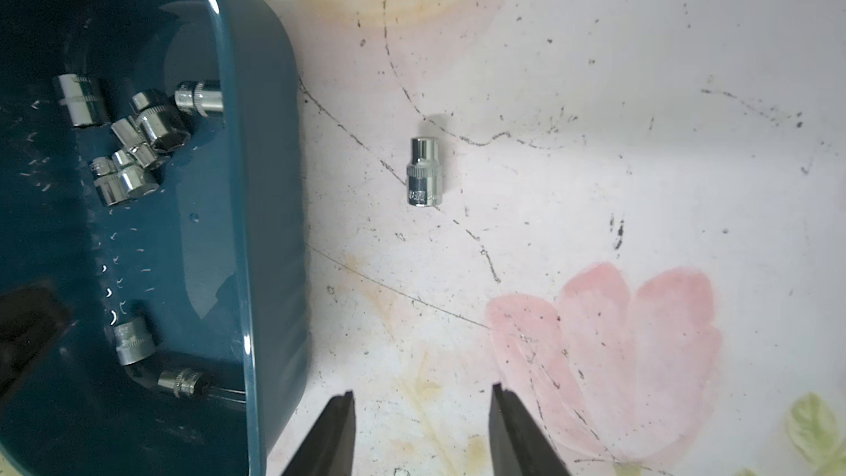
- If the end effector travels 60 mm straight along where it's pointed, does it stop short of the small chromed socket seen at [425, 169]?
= yes
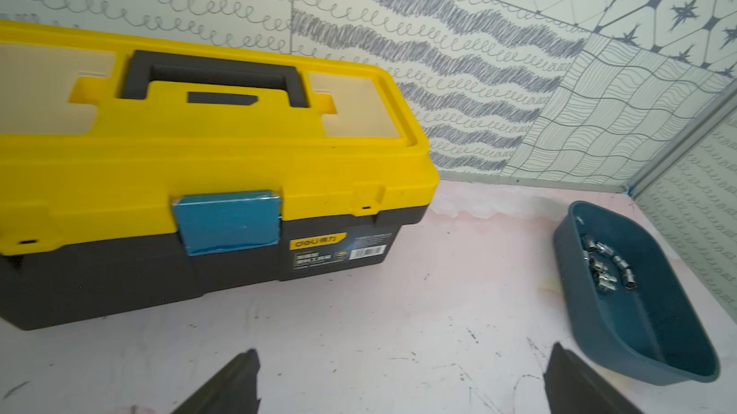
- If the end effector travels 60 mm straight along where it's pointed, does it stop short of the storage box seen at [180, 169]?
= yes
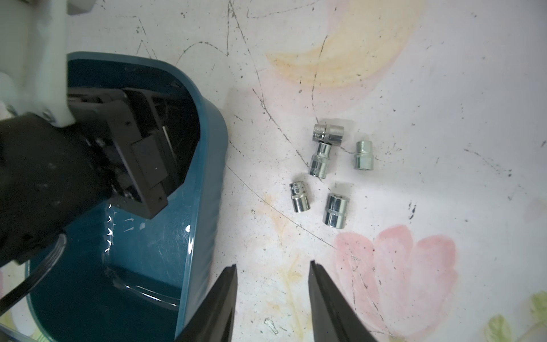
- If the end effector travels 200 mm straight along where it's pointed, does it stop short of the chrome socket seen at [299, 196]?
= no
